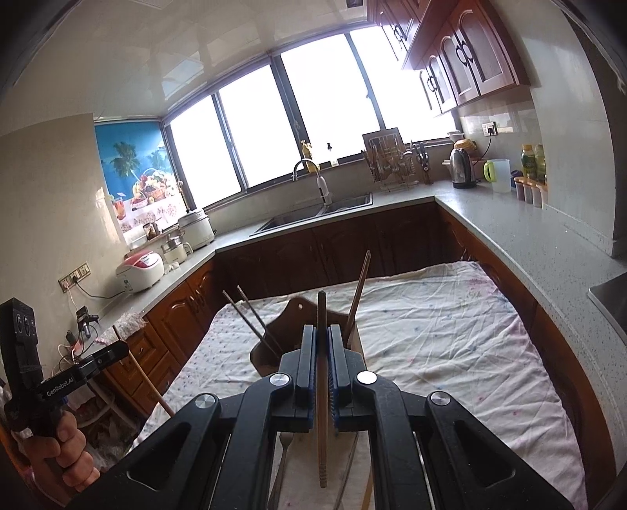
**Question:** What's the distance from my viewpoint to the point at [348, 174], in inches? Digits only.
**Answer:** 66.2

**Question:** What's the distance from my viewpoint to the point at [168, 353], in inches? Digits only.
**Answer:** 40.6

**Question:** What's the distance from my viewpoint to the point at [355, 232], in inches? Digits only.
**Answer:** 51.7

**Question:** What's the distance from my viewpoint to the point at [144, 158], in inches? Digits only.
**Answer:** 64.4

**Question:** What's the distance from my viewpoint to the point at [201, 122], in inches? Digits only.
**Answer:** 72.8

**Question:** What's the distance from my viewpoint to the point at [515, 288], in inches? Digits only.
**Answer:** 17.2

